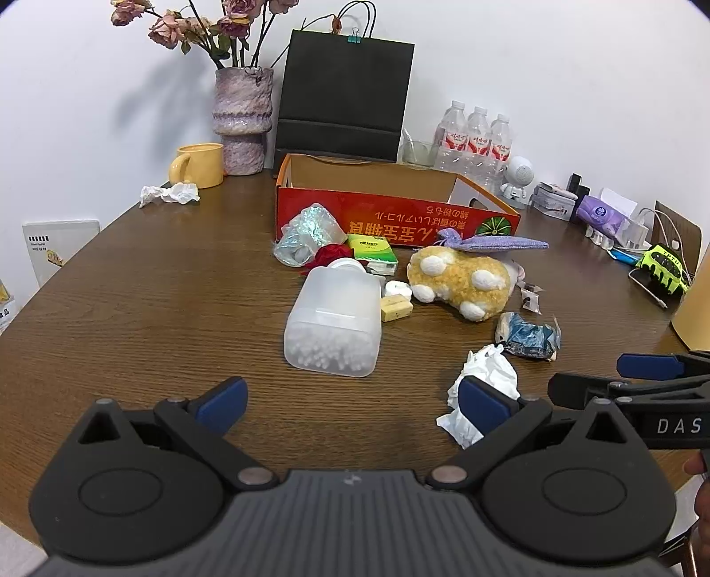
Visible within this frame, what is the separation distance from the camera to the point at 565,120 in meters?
0.703

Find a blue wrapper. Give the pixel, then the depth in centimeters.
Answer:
(527, 334), 28.2 centimeters

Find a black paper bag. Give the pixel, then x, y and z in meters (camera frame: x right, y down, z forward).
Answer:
(344, 95), at (-0.019, -0.408, 0.583)

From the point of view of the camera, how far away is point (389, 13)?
55.9cm

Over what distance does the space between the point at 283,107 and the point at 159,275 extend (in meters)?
0.453

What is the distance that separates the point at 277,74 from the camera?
0.623 m

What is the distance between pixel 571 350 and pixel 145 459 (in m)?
0.367

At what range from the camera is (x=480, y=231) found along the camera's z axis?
0.424 metres

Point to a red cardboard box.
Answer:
(391, 219)

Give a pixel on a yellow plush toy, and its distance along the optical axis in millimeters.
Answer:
(461, 279), 297 millimeters

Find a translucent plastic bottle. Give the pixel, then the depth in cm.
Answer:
(335, 320), 22.2 cm

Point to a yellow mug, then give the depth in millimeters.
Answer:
(197, 164), 536 millimeters

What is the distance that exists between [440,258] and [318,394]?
169 millimetres

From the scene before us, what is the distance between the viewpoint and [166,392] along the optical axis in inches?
7.83

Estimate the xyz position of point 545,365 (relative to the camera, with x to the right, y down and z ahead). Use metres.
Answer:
(0.180, 0.064, 0.271)

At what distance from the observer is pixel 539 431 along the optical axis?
0.255 feet

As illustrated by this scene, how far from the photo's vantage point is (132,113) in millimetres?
625

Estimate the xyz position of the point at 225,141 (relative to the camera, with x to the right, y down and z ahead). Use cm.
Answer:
(-27.6, -33.5, 62.1)

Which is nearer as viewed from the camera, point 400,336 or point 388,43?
point 400,336

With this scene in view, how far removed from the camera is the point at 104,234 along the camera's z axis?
381 millimetres

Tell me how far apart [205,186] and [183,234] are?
0.726 feet

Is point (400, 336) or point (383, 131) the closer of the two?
point (400, 336)

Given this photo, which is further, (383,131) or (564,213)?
(564,213)
